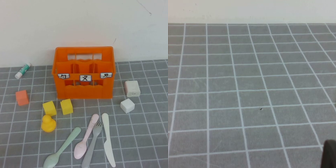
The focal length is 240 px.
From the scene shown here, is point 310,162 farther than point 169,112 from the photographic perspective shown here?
No

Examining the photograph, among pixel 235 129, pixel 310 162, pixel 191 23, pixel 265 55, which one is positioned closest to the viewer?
pixel 310 162

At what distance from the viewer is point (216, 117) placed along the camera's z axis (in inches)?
14.13

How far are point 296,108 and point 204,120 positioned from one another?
146 millimetres

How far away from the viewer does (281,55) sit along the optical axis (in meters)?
0.513

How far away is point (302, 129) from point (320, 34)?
1.043 ft

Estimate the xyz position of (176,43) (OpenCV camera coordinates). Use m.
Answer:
(-0.158, -0.085, 0.514)

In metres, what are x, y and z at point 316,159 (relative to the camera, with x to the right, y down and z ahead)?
(0.083, 0.099, 0.321)

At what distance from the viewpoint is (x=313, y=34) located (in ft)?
1.961

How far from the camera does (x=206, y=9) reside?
0.585 meters

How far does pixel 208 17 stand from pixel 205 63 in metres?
0.179

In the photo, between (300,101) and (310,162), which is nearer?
(310,162)

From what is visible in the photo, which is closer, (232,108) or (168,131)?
(168,131)

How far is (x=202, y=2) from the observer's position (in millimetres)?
573

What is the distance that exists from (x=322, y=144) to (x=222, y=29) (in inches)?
14.25

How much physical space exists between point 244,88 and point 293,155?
146 millimetres

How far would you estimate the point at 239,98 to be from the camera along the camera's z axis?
39.7cm

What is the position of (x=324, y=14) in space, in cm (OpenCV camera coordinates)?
(18.2, -17.5, 63.8)

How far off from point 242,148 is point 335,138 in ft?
0.444

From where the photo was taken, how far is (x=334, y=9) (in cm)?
63.2

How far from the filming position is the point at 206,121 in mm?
352

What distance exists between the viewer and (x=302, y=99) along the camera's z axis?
0.410m

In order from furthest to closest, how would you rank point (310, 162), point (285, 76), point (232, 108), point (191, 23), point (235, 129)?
point (191, 23) > point (285, 76) > point (232, 108) > point (235, 129) > point (310, 162)
